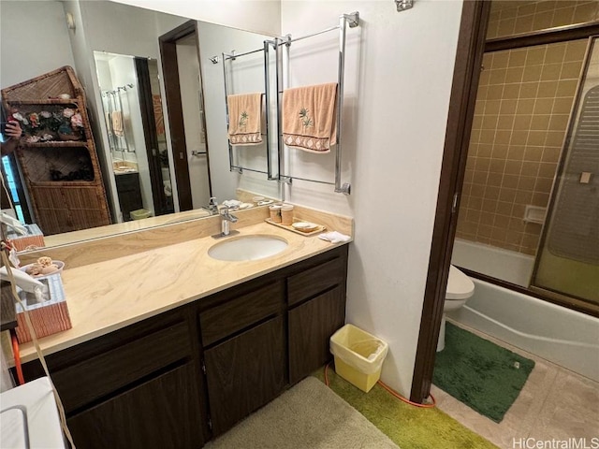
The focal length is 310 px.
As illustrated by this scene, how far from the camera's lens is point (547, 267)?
2250 millimetres

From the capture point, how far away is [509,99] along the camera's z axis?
2.41 m

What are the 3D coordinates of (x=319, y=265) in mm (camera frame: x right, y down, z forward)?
(99, 201, 1511)

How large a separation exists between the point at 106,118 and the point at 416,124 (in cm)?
127

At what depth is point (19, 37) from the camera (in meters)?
1.04

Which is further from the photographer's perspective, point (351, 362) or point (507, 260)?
point (507, 260)

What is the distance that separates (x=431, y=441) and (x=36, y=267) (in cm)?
175

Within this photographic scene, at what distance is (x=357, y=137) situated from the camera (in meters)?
1.46

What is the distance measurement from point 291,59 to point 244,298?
1.27 metres

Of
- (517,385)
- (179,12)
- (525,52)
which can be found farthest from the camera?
(525,52)

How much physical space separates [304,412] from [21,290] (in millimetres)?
1269

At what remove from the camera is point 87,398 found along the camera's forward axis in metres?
0.92

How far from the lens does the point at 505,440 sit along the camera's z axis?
1381 mm

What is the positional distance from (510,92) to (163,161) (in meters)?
2.59

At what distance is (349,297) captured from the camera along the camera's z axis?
1745 mm

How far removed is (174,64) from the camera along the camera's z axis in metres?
1.44

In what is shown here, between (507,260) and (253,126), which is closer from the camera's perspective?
(253,126)

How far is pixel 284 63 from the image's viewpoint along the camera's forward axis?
1.68m

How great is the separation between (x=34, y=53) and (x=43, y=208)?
1.79 ft

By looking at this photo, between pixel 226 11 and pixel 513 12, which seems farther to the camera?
pixel 513 12

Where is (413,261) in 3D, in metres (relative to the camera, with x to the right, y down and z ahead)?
(0.52, 0.17, 1.40)

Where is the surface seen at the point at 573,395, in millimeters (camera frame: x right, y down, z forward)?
(1428, 891, 1600)

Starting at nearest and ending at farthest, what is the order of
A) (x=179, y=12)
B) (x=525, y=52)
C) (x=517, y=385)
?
(x=179, y=12), (x=517, y=385), (x=525, y=52)
